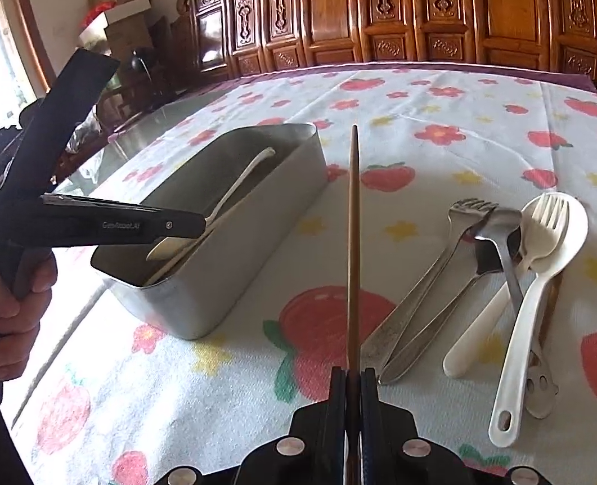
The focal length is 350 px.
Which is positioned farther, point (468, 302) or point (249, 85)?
point (249, 85)

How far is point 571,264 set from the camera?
17.8cm

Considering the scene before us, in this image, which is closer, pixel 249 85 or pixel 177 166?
pixel 177 166

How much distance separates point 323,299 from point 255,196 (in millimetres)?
85

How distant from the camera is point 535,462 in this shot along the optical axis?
4.11 inches

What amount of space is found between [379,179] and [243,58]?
1570 millimetres

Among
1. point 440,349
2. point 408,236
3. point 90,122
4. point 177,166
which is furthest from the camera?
point 90,122

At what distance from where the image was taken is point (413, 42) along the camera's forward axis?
3.612 ft

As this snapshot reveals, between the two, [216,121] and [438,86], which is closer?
[438,86]

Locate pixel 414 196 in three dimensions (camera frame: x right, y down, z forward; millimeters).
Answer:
(95, -40, 276)

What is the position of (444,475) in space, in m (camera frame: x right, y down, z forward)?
(0.030, 0.050, 0.058)

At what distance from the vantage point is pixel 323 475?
0.217 feet

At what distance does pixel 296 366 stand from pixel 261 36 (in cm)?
166.0

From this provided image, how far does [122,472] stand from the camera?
158 mm

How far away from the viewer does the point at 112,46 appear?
155.7 centimetres

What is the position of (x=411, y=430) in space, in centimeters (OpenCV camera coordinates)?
(3.0, 5.1, 8.0)

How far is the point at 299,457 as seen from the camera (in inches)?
2.75

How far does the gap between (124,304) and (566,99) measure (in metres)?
0.63

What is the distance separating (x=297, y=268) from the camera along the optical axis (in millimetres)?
246

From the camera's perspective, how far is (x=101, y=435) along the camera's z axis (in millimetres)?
183

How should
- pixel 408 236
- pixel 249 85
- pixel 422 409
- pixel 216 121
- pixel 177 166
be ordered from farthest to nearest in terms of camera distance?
pixel 249 85 > pixel 216 121 > pixel 177 166 > pixel 408 236 > pixel 422 409

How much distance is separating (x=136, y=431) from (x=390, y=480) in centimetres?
18.3

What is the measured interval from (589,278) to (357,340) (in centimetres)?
17.2
